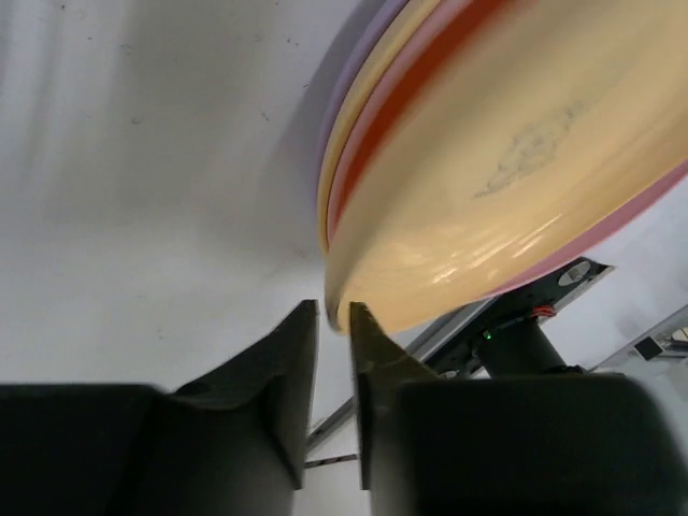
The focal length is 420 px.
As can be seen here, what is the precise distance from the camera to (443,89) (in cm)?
14.0

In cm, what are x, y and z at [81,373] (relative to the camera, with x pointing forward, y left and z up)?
(24.2, 15.5, -6.4)

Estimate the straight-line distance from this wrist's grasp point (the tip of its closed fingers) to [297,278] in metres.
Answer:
0.097

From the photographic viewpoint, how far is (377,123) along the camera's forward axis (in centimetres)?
14.6

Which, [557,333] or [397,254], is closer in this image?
[397,254]

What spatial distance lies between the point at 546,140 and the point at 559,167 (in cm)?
2.5

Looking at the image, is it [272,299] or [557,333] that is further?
[557,333]

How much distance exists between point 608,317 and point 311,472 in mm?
431

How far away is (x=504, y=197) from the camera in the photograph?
19.5 cm

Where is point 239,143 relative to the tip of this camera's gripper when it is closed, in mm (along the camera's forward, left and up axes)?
(16, 37, 64)

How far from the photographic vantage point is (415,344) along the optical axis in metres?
0.378

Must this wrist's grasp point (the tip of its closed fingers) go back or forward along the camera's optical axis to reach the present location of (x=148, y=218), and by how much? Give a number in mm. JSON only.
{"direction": "forward", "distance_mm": 28}

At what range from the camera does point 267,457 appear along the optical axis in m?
0.062

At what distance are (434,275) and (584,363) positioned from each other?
596 millimetres

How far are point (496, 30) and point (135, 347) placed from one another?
9.29 inches

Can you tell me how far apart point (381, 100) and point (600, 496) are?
0.443 ft

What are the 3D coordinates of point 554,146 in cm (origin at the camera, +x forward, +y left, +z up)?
(18.1, -9.0, 5.1)

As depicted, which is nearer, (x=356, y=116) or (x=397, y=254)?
(x=356, y=116)

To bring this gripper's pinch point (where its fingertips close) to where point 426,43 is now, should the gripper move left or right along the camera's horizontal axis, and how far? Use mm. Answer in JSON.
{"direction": "right", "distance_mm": 31}

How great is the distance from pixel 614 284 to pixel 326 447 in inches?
14.94

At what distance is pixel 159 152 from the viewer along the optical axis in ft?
0.513

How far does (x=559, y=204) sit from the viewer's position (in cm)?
21.7

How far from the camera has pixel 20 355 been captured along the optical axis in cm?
21.3

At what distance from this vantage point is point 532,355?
1.162 ft

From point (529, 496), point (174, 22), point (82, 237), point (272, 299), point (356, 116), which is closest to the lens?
point (529, 496)

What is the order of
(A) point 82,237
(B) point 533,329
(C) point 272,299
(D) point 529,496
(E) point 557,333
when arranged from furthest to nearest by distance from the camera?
(E) point 557,333, (B) point 533,329, (C) point 272,299, (A) point 82,237, (D) point 529,496

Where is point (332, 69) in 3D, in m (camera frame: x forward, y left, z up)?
(0.155, 0.005, 0.072)
